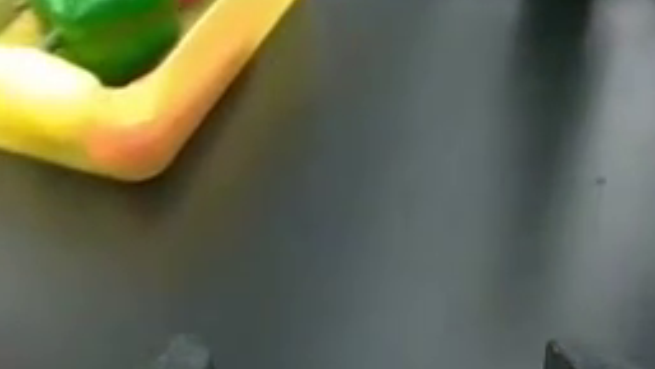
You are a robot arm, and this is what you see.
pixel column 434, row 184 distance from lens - 0.438 m.
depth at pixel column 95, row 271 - 0.393 m.
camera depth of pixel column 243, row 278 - 0.390 m.
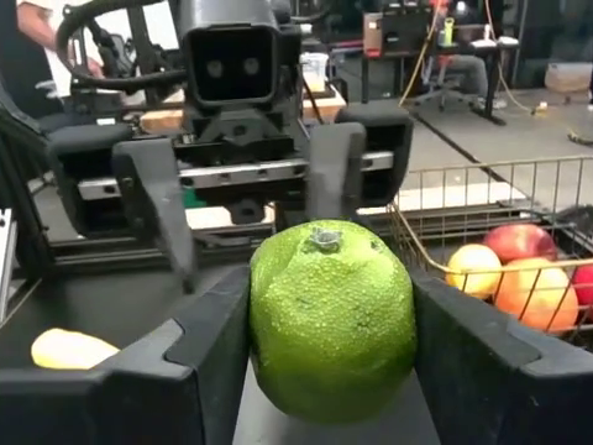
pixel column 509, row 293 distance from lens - 0.379 m.
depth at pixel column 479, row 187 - 0.711 m.
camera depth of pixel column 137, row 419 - 0.044 m.
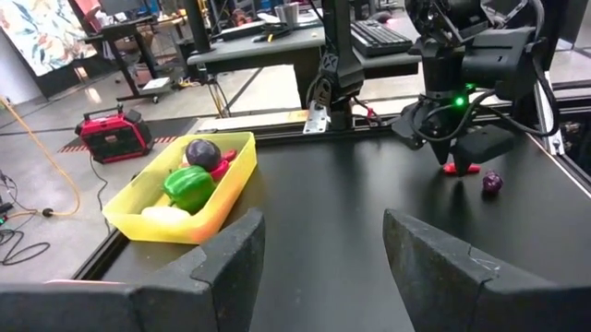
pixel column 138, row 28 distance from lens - 3.896 m.
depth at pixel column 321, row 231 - 0.446 m.
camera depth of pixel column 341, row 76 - 0.569 m.
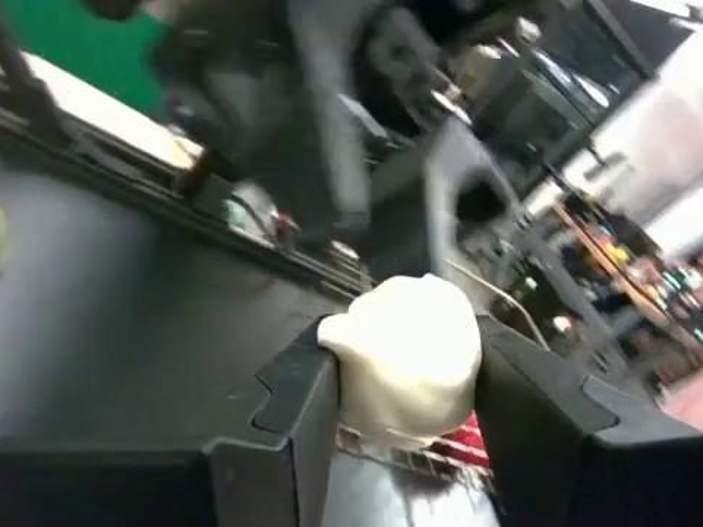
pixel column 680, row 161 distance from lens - 4.182 m.
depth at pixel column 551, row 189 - 4.437 m.
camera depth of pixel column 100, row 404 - 0.304 m.
